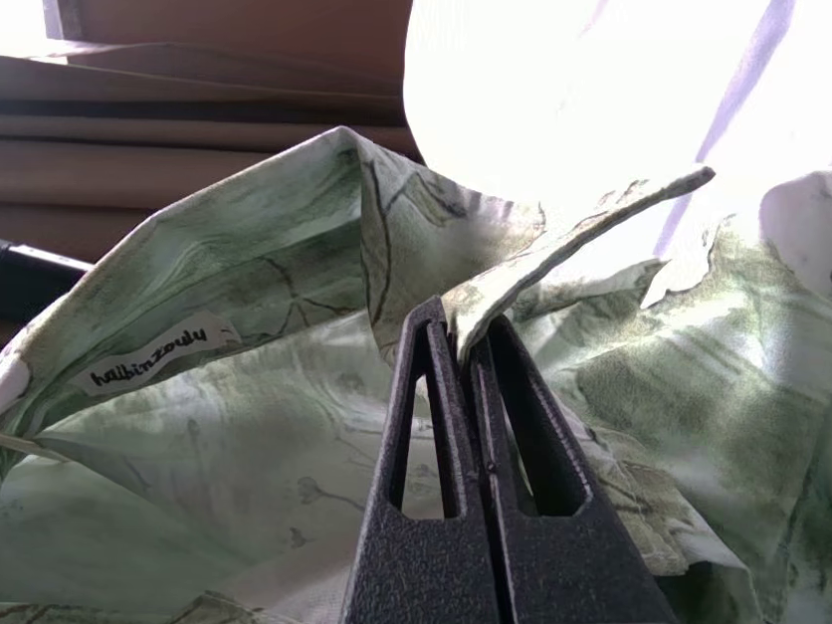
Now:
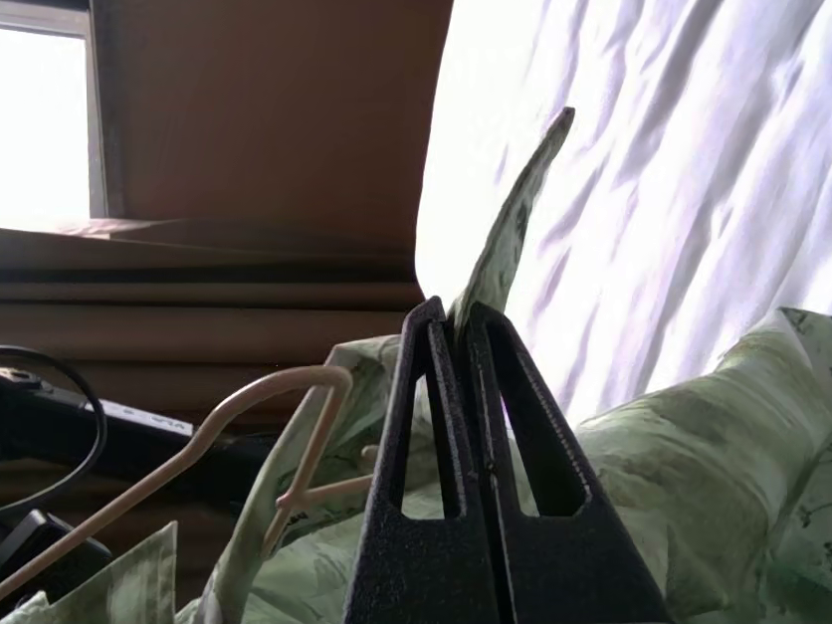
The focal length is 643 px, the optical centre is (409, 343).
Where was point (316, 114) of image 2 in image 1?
out of view
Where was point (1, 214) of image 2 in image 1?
out of view
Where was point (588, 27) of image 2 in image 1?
out of view
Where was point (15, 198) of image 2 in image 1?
out of view
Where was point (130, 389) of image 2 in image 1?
[103, 237]
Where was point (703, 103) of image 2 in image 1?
out of view
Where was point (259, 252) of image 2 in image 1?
[238, 85]
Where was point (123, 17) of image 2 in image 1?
out of view
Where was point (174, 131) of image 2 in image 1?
out of view
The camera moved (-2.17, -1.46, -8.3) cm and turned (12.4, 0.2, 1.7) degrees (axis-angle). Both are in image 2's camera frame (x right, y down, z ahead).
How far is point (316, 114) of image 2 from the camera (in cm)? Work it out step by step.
Same point in image 1: out of view, so can't triangulate
Depth: about 139.5 cm
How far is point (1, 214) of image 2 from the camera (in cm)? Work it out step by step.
Same point in image 1: out of view, so can't triangulate
Depth: about 149.9 cm
